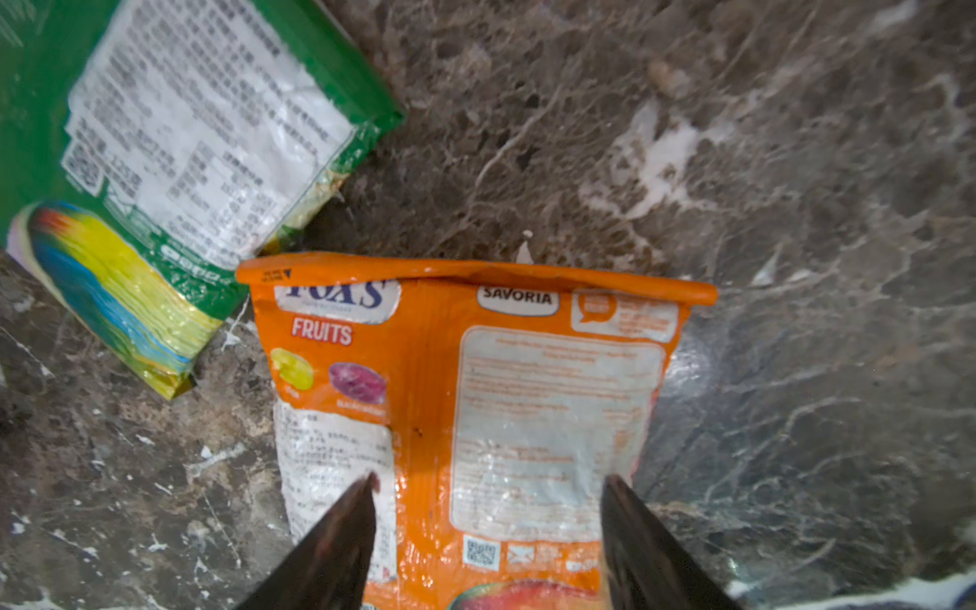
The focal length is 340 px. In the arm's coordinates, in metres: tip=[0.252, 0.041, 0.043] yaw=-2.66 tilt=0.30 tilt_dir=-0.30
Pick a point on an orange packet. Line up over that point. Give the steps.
Orange packet: at (464, 370)
Where the gripper would land: (503, 422)
Offset right in the image ≈ -0.007 m
Offset up in the image ≈ 0.033 m
Image right, in the arm's axes = (cos(yaw), sin(yaw)) = (cos(-2.66), sin(-2.66)) = (-0.886, -0.463)
Image up, in the arm's axes = (-sin(yaw), cos(yaw)) = (0.463, -0.886)
Move = offset right · image right + offset up · image up = -0.007 · (-0.886, -0.463) + 0.033 · (0.463, -0.886) = (0.021, -0.026) m
Target = tip + move = (0.252, 0.041) + (0.021, -0.026) = (0.273, 0.015) m
Distance to move = √(0.021² + (-0.026)²) = 0.033 m
Lined up before moving (within 0.02 m)? 0.033 ≥ 0.02, so no
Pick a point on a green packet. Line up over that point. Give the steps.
Green packet: at (174, 132)
Where the gripper would land: (503, 422)
Offset right in the image ≈ -0.088 m
Offset up in the image ≈ 0.091 m
Image right, in the arm's axes = (cos(yaw), sin(yaw)) = (cos(-2.66), sin(-2.66)) = (-0.886, -0.463)
Image up, in the arm's axes = (-sin(yaw), cos(yaw)) = (0.463, -0.886)
Move = offset right · image right + offset up · image up = -0.088 · (-0.886, -0.463) + 0.091 · (0.463, -0.886) = (0.120, -0.040) m
Target = tip + move = (0.252, 0.041) + (0.120, -0.040) = (0.372, 0.001) m
Distance to move = √(0.120² + (-0.040)²) = 0.126 m
Lined up before moving (within 0.02 m)? 0.126 ≥ 0.02, so no
